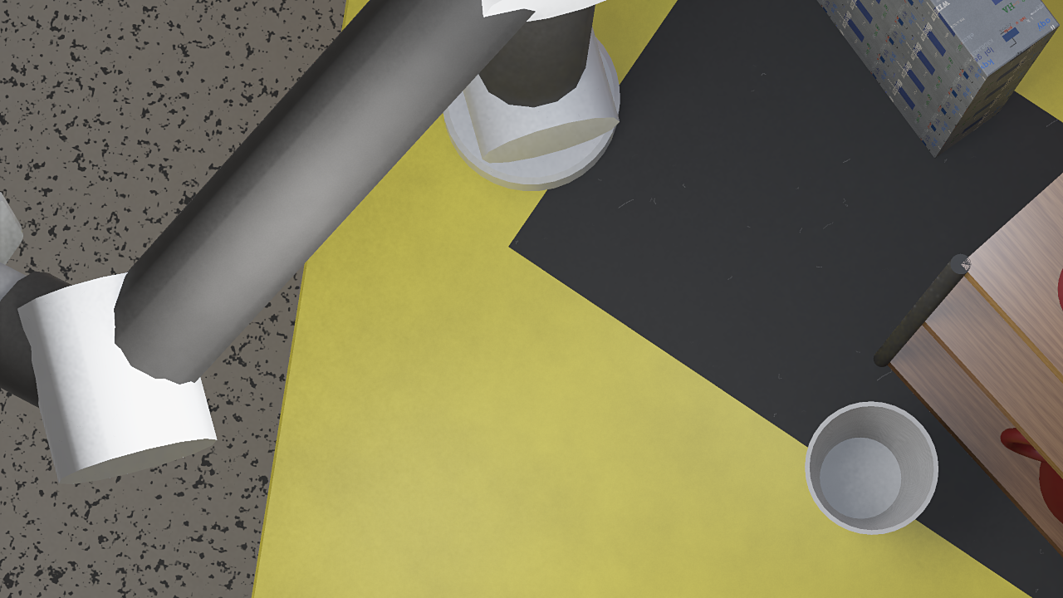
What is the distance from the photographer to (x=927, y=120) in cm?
225.5

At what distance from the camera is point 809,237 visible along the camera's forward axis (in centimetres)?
230.0

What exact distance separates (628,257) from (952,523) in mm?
285

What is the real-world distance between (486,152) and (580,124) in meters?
0.064

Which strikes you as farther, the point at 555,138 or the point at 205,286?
the point at 555,138

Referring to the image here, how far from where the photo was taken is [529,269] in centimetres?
229.8

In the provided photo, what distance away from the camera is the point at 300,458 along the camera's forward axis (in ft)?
7.482

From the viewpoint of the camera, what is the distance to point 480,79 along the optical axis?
2.158 metres

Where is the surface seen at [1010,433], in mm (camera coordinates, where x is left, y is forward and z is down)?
(-313, 2187, 88)

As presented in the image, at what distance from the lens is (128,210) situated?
10.167 ft

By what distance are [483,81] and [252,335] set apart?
974mm

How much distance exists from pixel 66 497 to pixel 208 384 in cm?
16.6

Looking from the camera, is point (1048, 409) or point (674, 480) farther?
point (674, 480)

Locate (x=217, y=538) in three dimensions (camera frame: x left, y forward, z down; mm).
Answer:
(287, 3057, 219)

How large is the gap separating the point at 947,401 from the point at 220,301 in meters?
0.617

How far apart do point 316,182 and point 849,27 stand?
584mm

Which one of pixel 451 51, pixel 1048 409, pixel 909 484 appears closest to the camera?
pixel 451 51

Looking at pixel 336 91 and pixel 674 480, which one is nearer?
pixel 336 91

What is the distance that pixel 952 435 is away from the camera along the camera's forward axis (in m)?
2.279

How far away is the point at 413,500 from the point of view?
7.468ft

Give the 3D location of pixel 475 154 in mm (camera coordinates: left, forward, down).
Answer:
(38, 2273, -98)

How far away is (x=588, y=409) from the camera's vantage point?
7.495 ft

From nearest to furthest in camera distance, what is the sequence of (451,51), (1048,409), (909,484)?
(451,51) → (1048,409) → (909,484)
